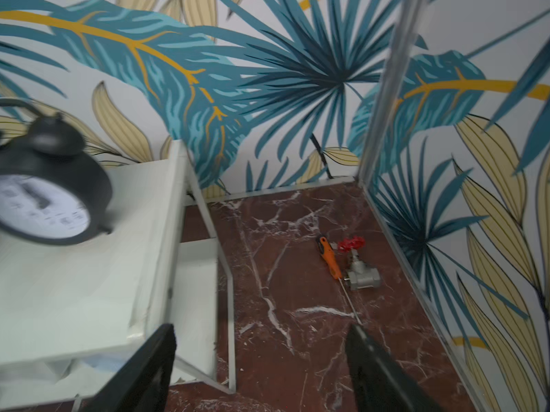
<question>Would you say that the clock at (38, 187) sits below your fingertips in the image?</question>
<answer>No.</answer>
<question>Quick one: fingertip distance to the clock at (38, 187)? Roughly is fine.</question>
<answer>I'd put it at 8 inches.</answer>
